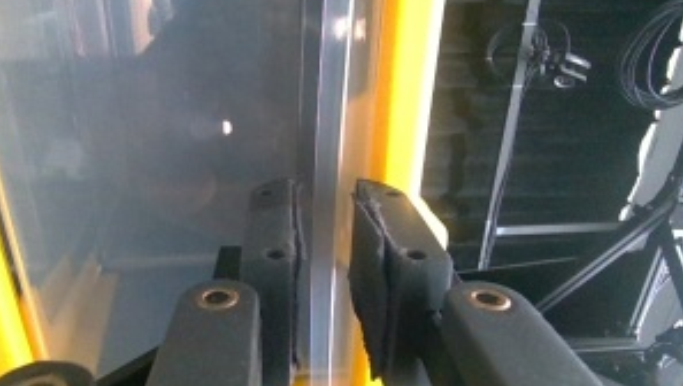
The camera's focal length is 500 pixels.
**What's the spatial distance between the surface at column 622, row 219 and the surface at column 605, row 279? Give it in m. No need to be exact. Number only.**
1.2

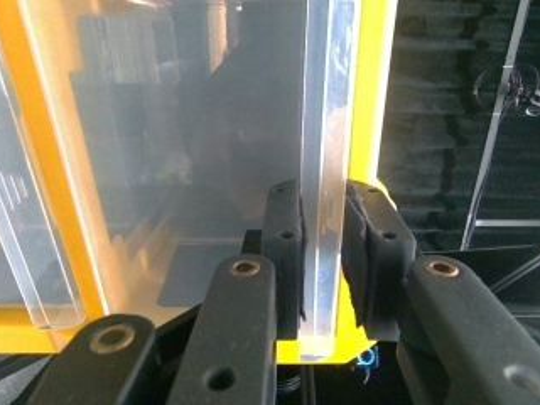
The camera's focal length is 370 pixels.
**What's the spatial distance between the surface at column 463, row 78 and the surface at column 427, row 78? Give it in m. No need to be exact. Number only.**
0.2

